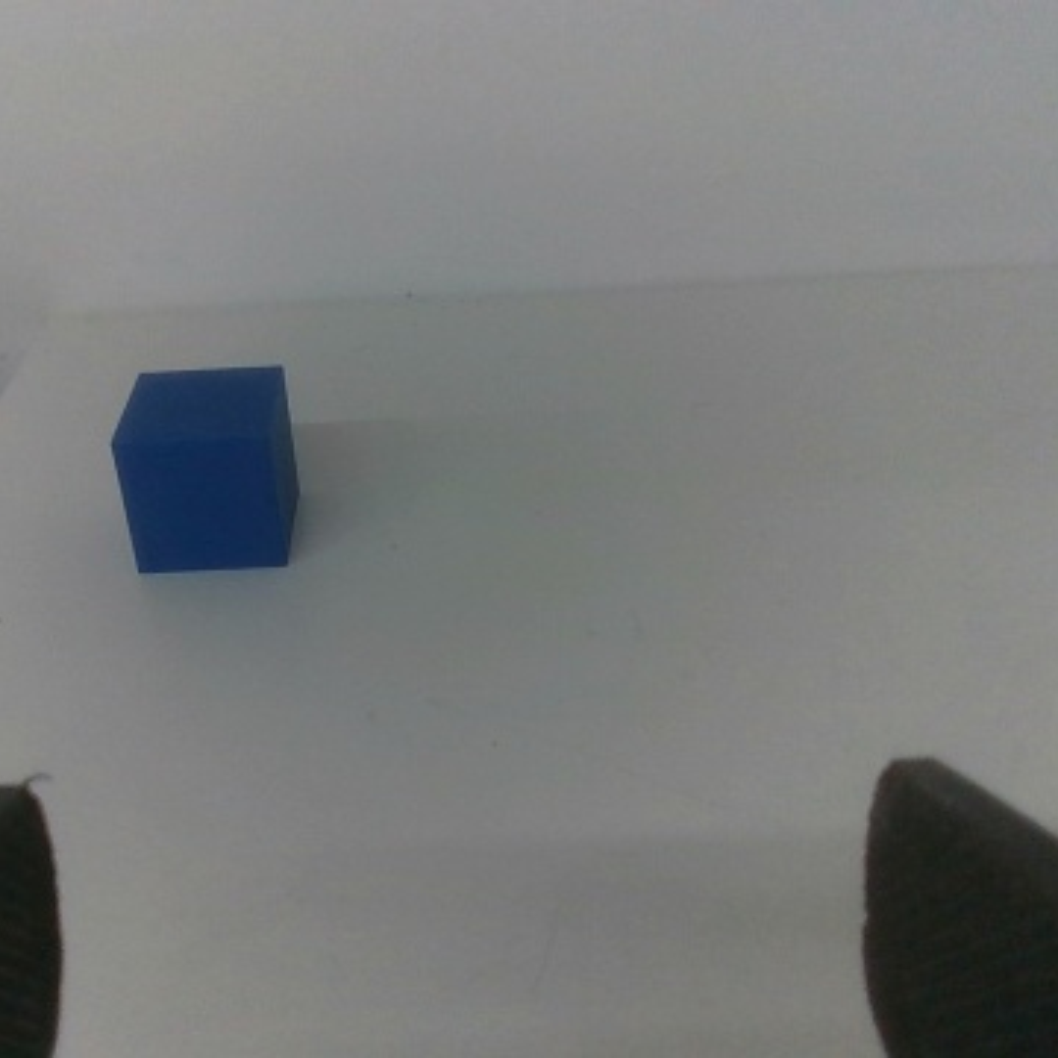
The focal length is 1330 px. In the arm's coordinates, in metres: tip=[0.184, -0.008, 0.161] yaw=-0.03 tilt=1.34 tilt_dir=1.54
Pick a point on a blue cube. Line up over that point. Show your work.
Blue cube: at (207, 468)
Spot straight below the gripper: below the image
Offset right in the image ≈ -0.070 m
Offset up in the image ≈ 0.269 m
Image right, in the arm's axes = (cos(yaw), sin(yaw)) = (cos(-0.03), sin(-0.03)) = (1.000, -0.030)
Image up, in the arm's axes = (-sin(yaw), cos(yaw)) = (0.030, 1.000)
Move = offset right · image right + offset up · image up = -0.070 · (1.000, -0.030) + 0.269 · (0.030, 1.000) = (-0.062, 0.271) m
New position = tip + move = (0.184, -0.008) + (-0.062, 0.271) = (0.122, 0.263) m
Length of the move = √((-0.062)² + 0.271²) = 0.278 m
Already lined up (within 0.02 m)? 0.278 ≥ 0.02, so no
